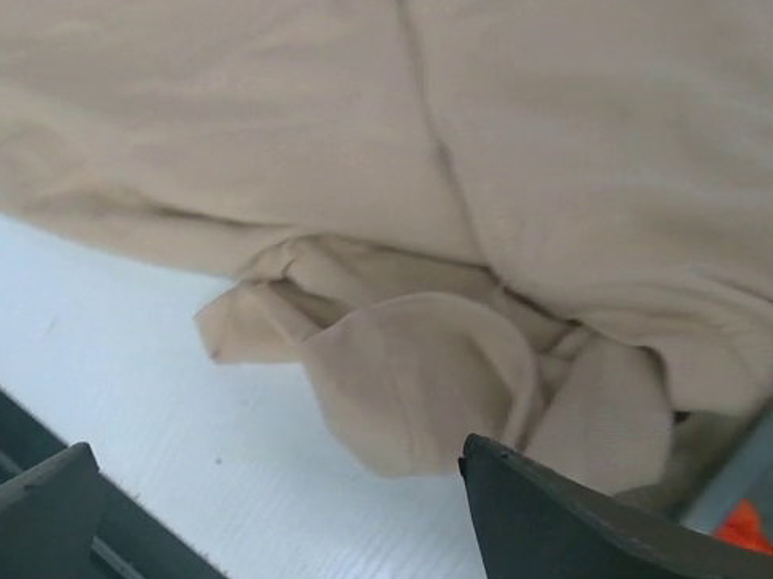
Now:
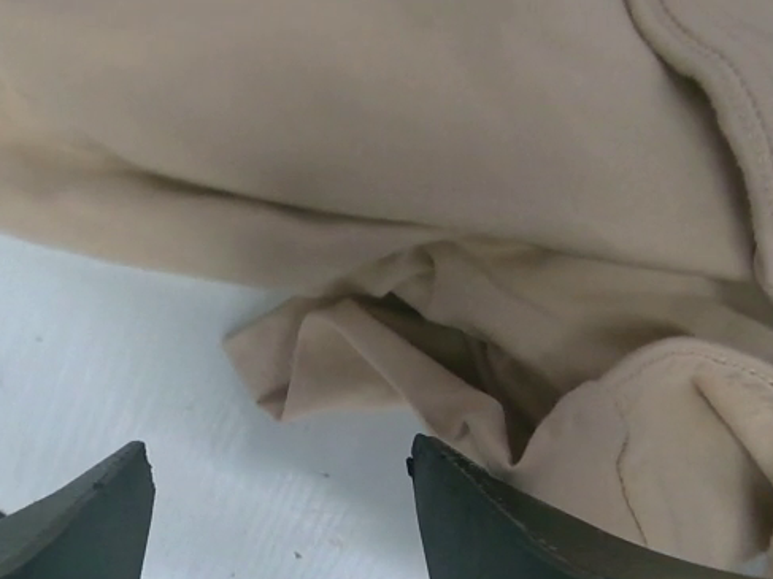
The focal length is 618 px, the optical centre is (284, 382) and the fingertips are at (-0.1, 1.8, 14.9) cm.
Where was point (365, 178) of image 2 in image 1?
[269, 202]
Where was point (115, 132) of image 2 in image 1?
[143, 178]
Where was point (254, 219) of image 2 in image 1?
[211, 229]
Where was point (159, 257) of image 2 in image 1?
[158, 254]
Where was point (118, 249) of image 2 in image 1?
[134, 248]
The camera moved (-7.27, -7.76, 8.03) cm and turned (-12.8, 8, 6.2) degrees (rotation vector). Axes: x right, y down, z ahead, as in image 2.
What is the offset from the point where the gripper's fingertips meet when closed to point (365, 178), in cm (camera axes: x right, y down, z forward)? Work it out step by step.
Same point in image 1: (269, 202)
Lens distortion: small
Corrected for the turn = (269, 202) rotated by (12.8, -8, -6.2) degrees = (146, 43)
Shift in x = 146 - 365 = -219 px
Pixels from centre = 146 - 284 = -138 px
Depth = (focal length * move right - pixels from centre * move ahead) / shift = (618 * (-7.27) - (-138) * 8.03) / (-219) = (-4492.86 - (-1108.14)) / (-219) = -3384.72 / (-219) = 15.5 cm
Right of the camera = (x - centre x) * depth / focal length = (365 - 284) * 15.5 / 618 = 2.0 cm
Down from the camera = (y - centre y) * depth / focal length = (178 - 382) * 15.5 / 618 = -5.1 cm
From the fingertips = (right, down, depth) - fingertips = (2.0, -5.1, 15.5) - (-0.1, 1.8, 14.9) = (2.1, -6.9, 0.6) cm
Would closing now pinch that exact spot? no
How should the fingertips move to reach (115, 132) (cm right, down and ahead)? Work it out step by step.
Same point in image 1: (143, 178)
Lens distortion: small
Corrected for the turn = (143, 178) rotated by (12.8, -8, -6.2) degrees = (-6, 20)
Shift in x = -6 - 115 = -121 px
Pixels from centre = -6 - 284 = -290 px
Depth = (focal length * move right - pixels from centre * move ahead) / shift = (618 * (-7.27) - (-290) * 8.03) / (-121) = (-4492.86 - (-2328.7)) / (-121) = -2164.16 / (-121) = 17.9 cm
Right of the camera = (x - centre x) * depth / focal length = (115 - 284) * 17.9 / 618 = -4.9 cm
Down from the camera = (y - centre y) * depth / focal length = (132 - 382) * 17.9 / 618 = -7.2 cm
From the fingertips = (right, down, depth) - fingertips = (-4.9, -7.2, 17.9) - (-0.1, 1.8, 14.9) = (-4.8, -9.0, 3.0) cm
Would closing now pinch that exact spot? no
